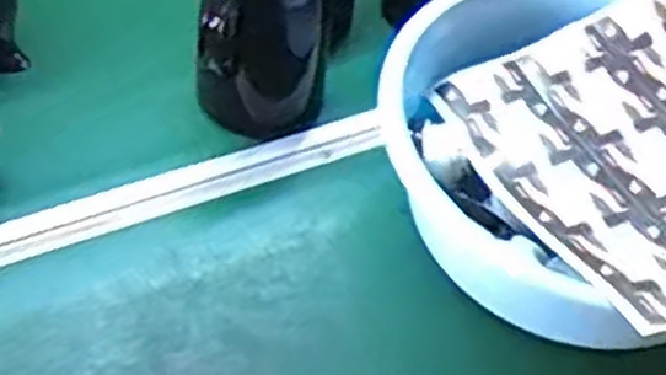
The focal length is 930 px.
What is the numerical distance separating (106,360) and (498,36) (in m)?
0.46

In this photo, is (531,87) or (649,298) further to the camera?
(531,87)

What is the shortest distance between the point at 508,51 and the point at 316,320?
316 millimetres

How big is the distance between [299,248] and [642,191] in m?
0.29

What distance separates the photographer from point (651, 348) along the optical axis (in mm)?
803

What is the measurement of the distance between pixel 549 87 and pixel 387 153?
0.16 m

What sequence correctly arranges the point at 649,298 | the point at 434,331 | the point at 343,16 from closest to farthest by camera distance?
the point at 649,298
the point at 434,331
the point at 343,16

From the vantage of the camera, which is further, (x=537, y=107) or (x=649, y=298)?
(x=537, y=107)

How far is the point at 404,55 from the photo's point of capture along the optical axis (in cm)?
84.6

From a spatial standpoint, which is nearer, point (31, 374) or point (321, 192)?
point (31, 374)

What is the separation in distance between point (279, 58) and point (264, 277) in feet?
0.69

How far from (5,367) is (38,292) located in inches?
2.85

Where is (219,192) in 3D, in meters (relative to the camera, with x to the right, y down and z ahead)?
(-0.105, 0.005, 0.860)

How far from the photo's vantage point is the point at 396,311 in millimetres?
788

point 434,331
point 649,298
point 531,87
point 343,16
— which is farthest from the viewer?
point 343,16

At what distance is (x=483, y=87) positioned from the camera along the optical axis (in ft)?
2.85

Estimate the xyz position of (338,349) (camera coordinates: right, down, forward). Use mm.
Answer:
(4, 131, 768)

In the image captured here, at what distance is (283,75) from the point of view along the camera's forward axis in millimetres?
892

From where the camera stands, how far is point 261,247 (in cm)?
83.0

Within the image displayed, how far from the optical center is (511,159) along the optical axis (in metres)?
0.81

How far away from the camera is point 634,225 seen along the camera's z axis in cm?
75.4

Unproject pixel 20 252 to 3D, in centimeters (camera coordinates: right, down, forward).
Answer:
(-27.5, 5.8, 80.3)

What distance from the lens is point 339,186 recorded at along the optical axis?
0.87 m
